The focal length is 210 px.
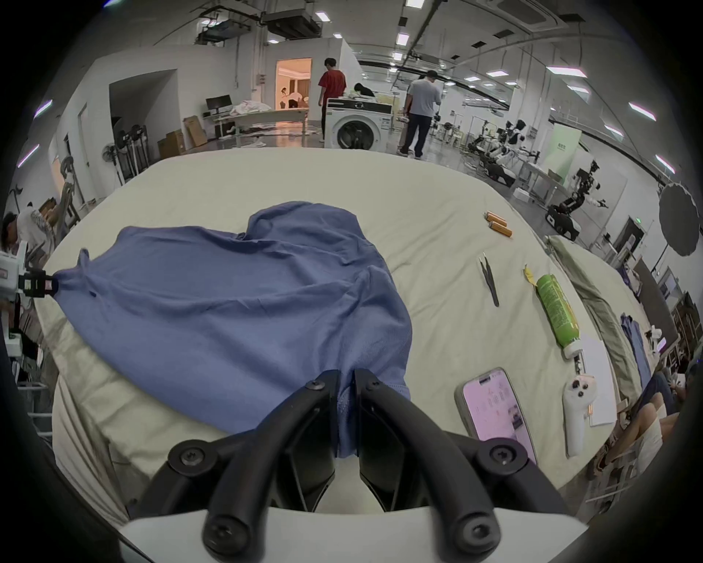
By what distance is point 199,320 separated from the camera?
15.4 cm

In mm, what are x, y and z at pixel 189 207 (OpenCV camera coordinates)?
(-424, -195, 412)

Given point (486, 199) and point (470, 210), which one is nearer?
point (470, 210)

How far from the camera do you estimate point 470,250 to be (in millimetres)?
382

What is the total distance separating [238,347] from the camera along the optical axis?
0.471ft

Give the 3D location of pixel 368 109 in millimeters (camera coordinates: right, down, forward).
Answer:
(147, -1514, 1410)

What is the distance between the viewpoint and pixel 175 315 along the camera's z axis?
151 mm

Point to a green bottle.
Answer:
(557, 311)

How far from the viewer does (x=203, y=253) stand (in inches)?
11.04

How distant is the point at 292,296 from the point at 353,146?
213.7cm

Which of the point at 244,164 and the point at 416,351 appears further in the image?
the point at 244,164

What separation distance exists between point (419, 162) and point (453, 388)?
0.930 meters

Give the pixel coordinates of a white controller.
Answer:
(579, 412)

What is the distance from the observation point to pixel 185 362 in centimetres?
12.5

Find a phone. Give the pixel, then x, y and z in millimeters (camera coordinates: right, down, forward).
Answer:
(495,408), at (164, 143, 172)

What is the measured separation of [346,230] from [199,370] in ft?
0.926

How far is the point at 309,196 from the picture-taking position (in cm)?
46.0

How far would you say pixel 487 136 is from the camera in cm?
518.9

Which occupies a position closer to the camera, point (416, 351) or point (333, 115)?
point (416, 351)

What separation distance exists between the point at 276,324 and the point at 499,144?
605.1 cm
